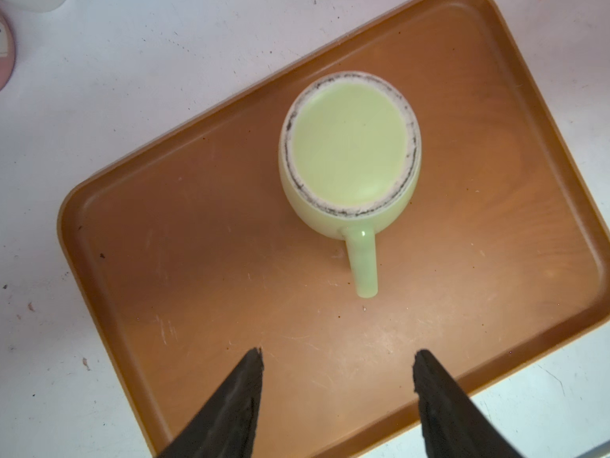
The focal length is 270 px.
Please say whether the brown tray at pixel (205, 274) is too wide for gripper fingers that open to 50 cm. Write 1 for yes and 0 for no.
0

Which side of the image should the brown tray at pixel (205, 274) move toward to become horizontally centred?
right

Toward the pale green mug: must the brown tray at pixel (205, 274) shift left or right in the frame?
right

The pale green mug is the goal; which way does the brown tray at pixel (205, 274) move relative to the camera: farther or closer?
closer

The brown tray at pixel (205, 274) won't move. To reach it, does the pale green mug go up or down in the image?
down

